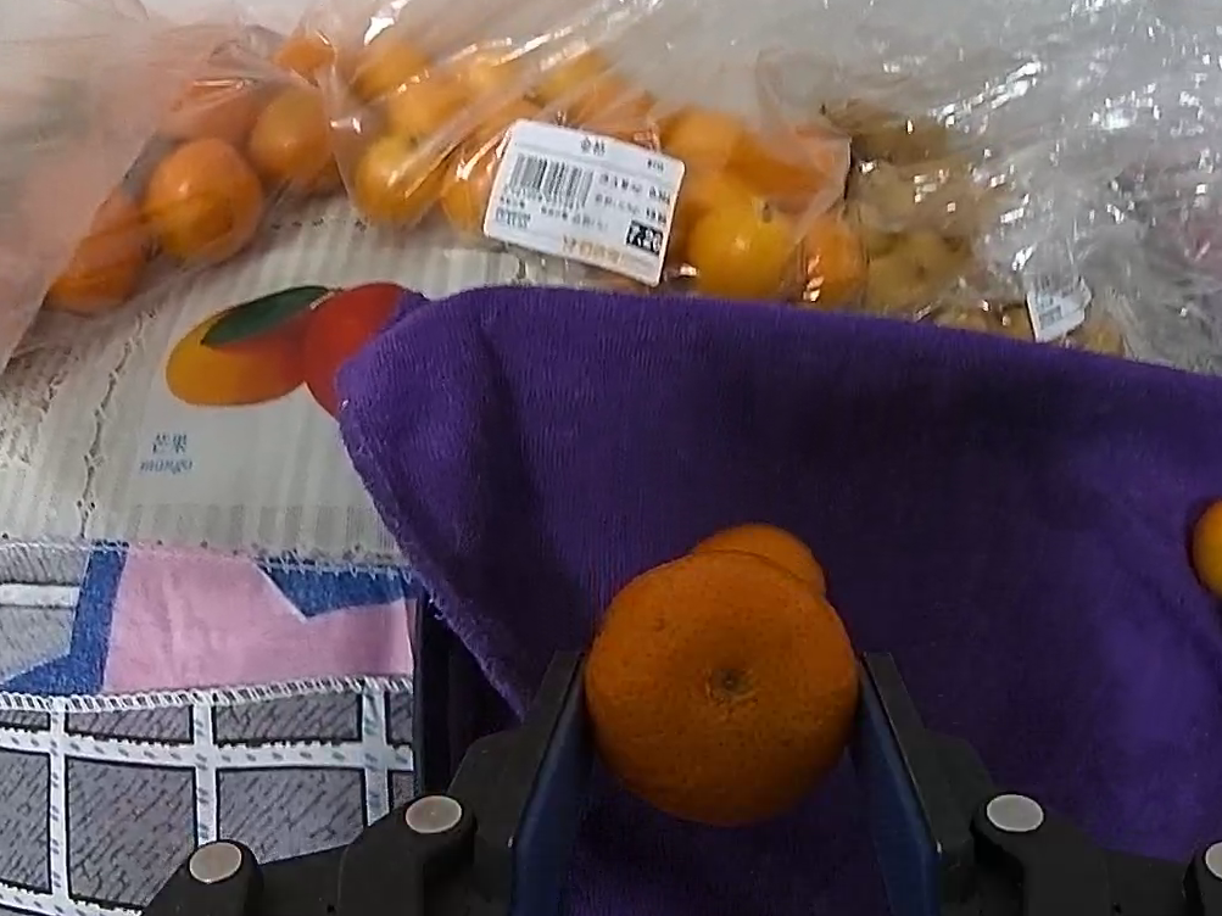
Q: Tap the large orange near (716, 671) on its left side, camera view. Does the large orange near (716, 671) end up farther or closer, relative to the small red fruit near (357, 314)?
A: farther
Q: Suppose the large orange near (716, 671) and the small red fruit near (357, 314) were shifted, keeping their distances from the camera, so it looked straight through both. Which would be in front, the small red fruit near (357, 314) or the large orange near (716, 671)?
A: the large orange
Q: If the camera moved only as far as the small red fruit near (357, 314) is away, would it still fall short of the large orange near (716, 671)?
A: no
Q: To get the large orange near (716, 671) sliding away from the small red fruit near (357, 314), which side of it do I hit, right or left, camera view?
A: left
Q: Ranking the objects by how close they appear to the image's bottom edge, closest first, does the small red fruit near (357, 314) rank above the large orange near (716, 671)?
A: no
